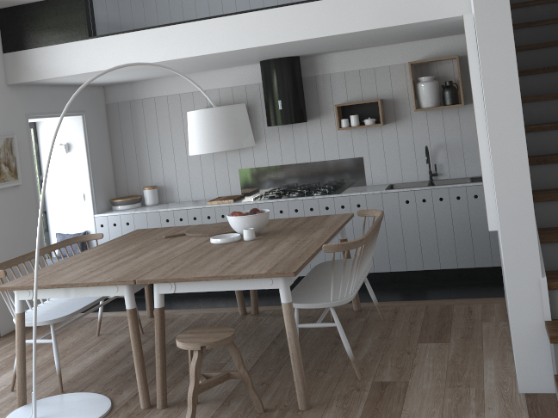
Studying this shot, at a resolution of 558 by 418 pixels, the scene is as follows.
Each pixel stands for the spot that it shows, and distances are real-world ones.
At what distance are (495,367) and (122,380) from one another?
2287 mm

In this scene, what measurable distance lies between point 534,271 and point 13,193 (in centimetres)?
454

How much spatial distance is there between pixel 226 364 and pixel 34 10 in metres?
3.58

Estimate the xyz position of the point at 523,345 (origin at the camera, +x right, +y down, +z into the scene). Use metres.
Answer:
(1.25, 0.69, 4.14)

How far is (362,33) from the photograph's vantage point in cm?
601

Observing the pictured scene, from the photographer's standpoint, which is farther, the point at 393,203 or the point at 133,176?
the point at 133,176

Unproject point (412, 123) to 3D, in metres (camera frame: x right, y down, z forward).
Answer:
(1.33, -0.86, 7.71)

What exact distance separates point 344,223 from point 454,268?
6.68ft

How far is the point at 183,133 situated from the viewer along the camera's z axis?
832 centimetres

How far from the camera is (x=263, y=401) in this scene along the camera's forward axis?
14.5 feet

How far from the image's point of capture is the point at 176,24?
20.3 ft

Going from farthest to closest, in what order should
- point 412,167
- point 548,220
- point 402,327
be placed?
1. point 412,167
2. point 402,327
3. point 548,220

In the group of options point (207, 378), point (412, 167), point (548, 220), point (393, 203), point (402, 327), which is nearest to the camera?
point (207, 378)

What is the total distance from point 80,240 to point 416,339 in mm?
2681

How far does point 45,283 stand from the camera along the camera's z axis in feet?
14.9

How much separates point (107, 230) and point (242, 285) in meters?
4.17

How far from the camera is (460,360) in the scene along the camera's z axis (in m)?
4.75

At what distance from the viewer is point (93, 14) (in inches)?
253

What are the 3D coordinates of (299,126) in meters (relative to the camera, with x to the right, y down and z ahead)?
(0.21, -0.87, 8.00)

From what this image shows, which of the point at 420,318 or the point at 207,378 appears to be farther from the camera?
the point at 420,318

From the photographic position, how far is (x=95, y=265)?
4969mm

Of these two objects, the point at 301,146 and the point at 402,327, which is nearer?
the point at 402,327

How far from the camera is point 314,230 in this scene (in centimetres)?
538
